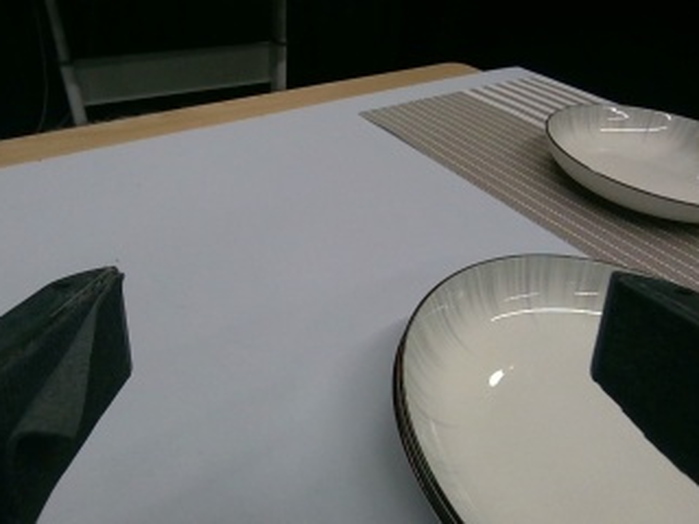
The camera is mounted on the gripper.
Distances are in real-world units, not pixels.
**Give an estimate of the distance between point x=326, y=191 and point x=667, y=86.**
About 0.701 metres

**how far away is point x=667, y=86 from the camera in this shot**
About 0.782 metres

**Give me the range from the camera to point x=164, y=125.**
About 0.463 metres

**I need to know if point x=302, y=191 is closer than 0.7 metres to the camera.**
Yes

**What distance is point x=464, y=468 from the camera at?**
About 0.185 metres

**Estimate the camera's range to point x=184, y=75.**
About 1.581 metres

